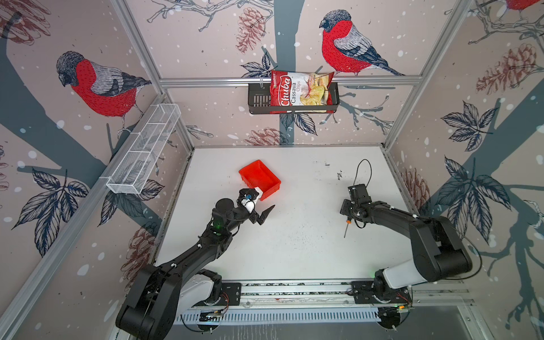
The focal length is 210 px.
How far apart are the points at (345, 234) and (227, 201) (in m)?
0.537
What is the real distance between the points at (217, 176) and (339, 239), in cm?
67.6
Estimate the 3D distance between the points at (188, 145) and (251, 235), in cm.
67.8
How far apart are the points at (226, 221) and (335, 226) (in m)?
0.500
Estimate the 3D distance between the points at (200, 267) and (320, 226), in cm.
54.0
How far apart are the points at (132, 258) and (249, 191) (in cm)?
54.3
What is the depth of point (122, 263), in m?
0.747
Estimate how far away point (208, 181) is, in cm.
107.9
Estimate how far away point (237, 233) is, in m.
0.750
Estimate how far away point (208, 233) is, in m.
0.645
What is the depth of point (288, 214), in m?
0.955
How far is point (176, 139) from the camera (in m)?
1.156
